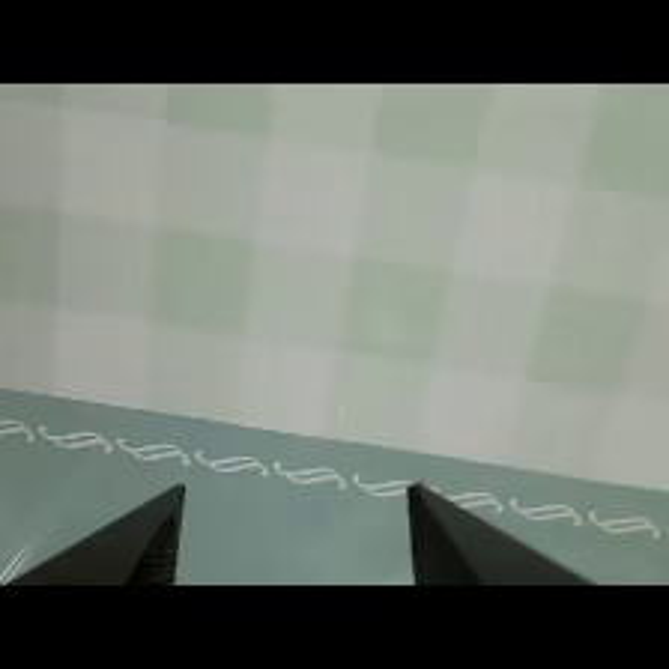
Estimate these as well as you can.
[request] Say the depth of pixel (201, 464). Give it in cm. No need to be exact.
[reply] 31 cm.
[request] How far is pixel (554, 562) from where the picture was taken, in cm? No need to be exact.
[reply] 14 cm.
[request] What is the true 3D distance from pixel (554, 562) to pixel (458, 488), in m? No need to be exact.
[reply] 0.17 m.
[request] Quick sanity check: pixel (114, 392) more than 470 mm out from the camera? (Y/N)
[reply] N.
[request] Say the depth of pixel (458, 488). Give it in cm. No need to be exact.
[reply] 31 cm.
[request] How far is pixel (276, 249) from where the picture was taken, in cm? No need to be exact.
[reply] 28 cm.
